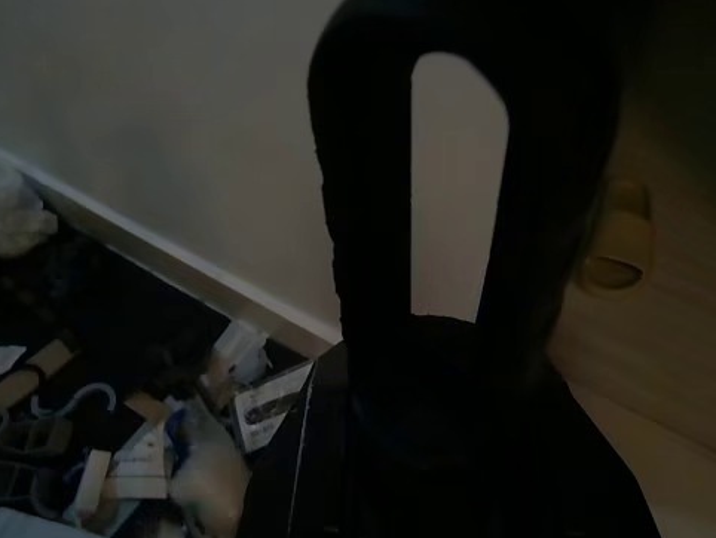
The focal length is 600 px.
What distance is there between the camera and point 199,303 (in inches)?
33.64

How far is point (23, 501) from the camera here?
68.4cm

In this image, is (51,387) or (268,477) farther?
(51,387)

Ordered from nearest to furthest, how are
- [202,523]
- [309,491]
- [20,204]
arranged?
1. [309,491]
2. [202,523]
3. [20,204]

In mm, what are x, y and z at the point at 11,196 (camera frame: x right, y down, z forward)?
(-511, -106, 884)

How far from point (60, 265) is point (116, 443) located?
0.297m

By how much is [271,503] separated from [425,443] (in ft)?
0.063

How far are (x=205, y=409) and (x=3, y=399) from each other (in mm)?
269

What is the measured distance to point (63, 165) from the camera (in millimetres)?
846

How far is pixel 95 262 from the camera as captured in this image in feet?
2.902

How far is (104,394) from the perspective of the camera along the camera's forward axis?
0.773 metres

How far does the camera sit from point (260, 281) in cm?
74.6

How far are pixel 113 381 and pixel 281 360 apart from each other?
0.218 meters

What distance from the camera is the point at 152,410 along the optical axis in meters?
0.750

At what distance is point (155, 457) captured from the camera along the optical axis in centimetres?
68.8

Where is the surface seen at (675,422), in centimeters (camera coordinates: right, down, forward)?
(44.5, 21.7, 84.6)

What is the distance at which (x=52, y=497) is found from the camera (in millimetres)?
690

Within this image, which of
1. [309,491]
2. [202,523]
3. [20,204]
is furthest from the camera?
[20,204]

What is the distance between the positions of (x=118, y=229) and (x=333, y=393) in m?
0.859

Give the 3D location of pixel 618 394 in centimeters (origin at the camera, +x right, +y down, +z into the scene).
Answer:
(36.9, 17.9, 85.5)

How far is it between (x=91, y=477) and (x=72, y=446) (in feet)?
0.210

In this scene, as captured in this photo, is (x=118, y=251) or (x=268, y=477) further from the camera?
(x=118, y=251)

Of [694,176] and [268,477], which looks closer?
[268,477]
